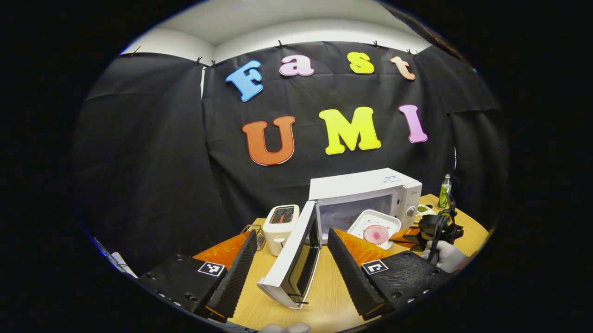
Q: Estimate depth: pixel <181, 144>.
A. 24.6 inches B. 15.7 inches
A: A
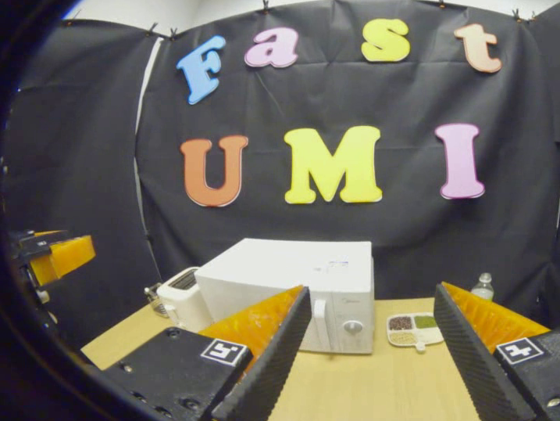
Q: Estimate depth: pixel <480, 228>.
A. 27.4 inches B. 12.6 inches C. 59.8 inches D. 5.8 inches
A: A
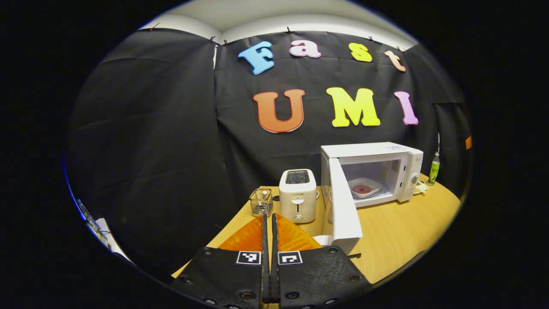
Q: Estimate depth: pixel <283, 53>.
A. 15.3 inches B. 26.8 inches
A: B
